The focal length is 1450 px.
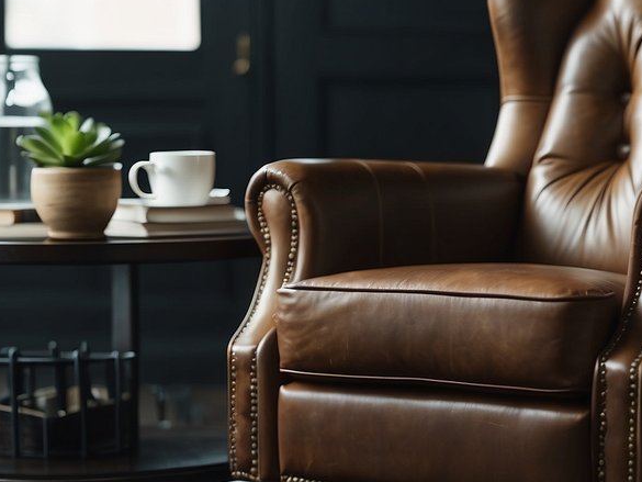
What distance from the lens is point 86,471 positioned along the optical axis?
2.19 metres

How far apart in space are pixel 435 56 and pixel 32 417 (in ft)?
7.93

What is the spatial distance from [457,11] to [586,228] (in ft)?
7.17

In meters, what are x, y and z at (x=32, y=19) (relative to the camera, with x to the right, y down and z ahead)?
(-0.87, -0.66, 4.42)

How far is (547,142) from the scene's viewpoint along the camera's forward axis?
2496 mm

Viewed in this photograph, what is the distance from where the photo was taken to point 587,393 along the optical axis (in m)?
1.82

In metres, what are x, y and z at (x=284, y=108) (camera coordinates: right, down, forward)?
(-0.11, -0.40, 4.43)

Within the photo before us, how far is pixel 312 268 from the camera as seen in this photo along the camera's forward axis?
211cm

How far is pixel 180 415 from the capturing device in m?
3.57

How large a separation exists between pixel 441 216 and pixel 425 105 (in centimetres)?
217

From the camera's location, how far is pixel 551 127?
2.51 meters

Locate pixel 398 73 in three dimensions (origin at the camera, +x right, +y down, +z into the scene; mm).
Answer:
(238, -511, 4435)

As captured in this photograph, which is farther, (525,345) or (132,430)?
(132,430)

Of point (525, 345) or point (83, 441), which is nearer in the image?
point (525, 345)

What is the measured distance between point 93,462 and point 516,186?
84 cm

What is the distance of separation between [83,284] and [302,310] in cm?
252

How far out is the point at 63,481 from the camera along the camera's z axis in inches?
84.4

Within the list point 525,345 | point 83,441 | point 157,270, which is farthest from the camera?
point 157,270

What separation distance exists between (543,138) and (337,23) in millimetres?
2020

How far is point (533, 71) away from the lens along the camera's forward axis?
8.33 ft

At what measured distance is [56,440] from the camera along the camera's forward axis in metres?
2.31

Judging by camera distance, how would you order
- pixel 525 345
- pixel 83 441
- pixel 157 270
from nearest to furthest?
1. pixel 525 345
2. pixel 83 441
3. pixel 157 270

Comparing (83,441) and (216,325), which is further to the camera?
(216,325)
